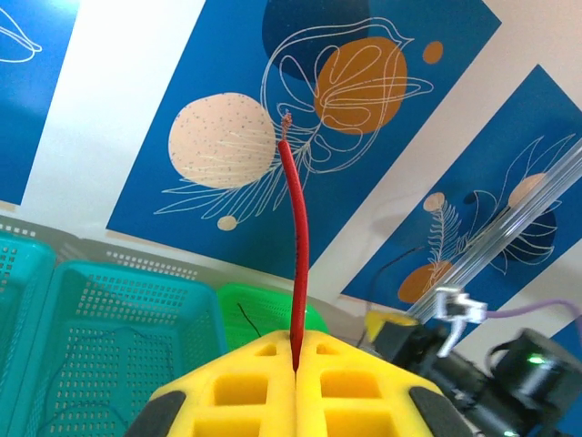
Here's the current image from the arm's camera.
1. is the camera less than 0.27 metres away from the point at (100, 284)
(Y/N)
N
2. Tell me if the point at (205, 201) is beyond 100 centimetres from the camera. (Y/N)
N
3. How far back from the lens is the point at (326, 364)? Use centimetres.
7.3 centimetres
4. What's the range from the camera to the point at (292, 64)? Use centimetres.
52.8 centimetres
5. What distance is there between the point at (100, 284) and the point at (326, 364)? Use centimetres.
60.0 centimetres
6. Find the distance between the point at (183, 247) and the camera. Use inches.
26.5 inches
